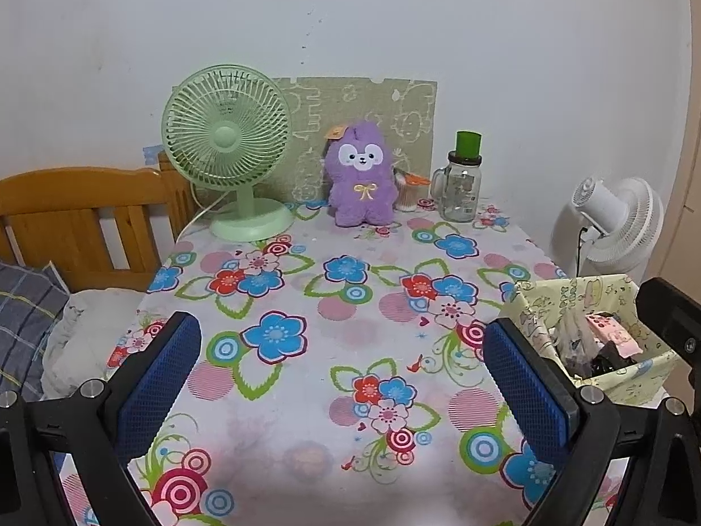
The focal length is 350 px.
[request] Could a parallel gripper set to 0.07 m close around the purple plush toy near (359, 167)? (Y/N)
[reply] N
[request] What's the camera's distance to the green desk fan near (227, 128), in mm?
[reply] 508 mm
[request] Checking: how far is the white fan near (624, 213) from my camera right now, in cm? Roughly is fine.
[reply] 70 cm
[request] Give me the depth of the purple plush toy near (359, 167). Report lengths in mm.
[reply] 691 mm
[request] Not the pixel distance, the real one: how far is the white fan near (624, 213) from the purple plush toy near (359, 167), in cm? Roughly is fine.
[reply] 72 cm
